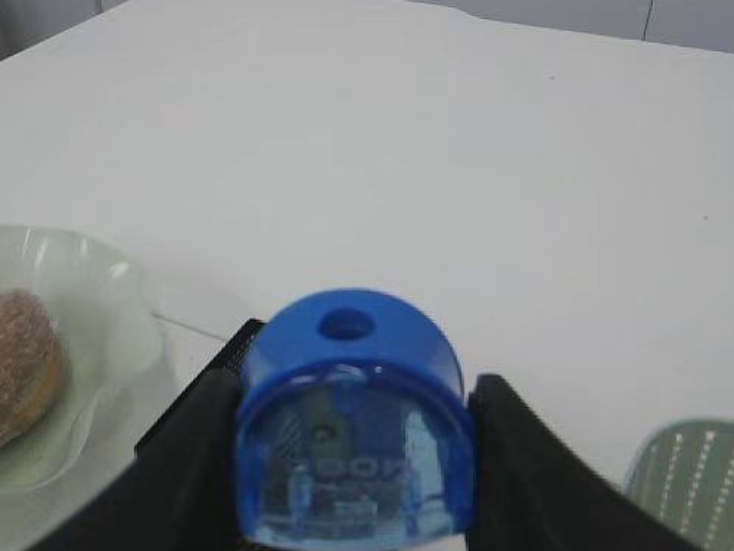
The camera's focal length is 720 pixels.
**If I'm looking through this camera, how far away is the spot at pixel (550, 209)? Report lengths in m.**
0.551 metres or so.

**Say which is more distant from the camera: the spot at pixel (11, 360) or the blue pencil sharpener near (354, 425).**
The spot at pixel (11, 360) sits farther back.

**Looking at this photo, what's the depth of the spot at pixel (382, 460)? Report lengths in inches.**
Around 4.0 inches.

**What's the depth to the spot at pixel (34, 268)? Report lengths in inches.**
About 17.5 inches from the camera.

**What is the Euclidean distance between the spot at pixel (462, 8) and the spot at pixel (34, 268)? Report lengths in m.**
0.737 metres

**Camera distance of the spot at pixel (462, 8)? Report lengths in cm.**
The depth is 98.9 centimetres.

